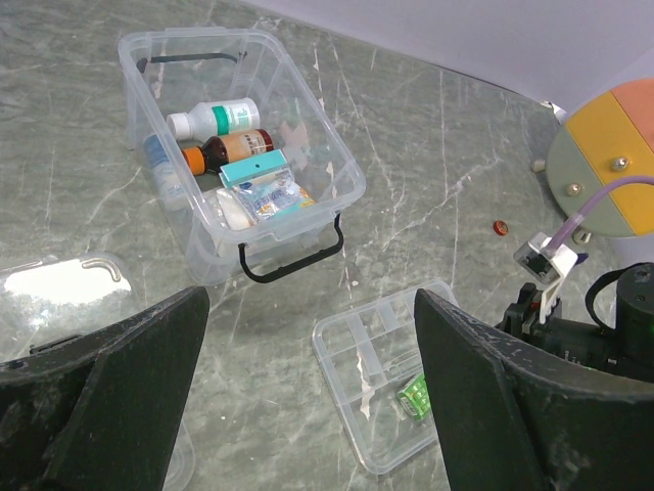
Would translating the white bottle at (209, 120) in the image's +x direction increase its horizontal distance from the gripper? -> no
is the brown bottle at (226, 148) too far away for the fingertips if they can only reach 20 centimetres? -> yes
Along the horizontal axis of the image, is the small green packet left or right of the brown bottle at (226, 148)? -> right
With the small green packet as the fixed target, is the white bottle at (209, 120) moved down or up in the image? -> down
